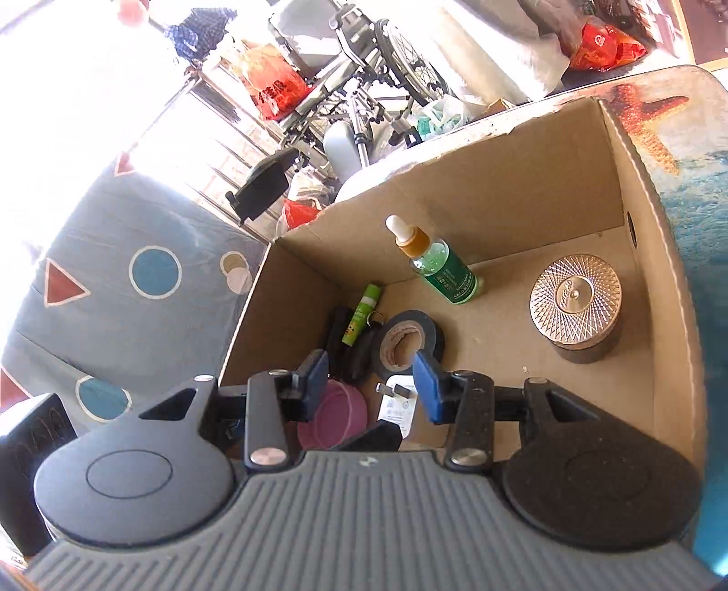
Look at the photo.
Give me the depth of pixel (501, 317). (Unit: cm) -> 25.4 centimetres.
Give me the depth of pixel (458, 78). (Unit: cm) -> 104.4 centimetres.
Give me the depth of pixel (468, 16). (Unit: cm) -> 81.5 centimetres.
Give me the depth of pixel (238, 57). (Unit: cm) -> 109.5 centimetres.
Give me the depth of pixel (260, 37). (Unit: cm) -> 145.6 centimetres.
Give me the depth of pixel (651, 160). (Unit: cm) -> 21.2 centimetres.
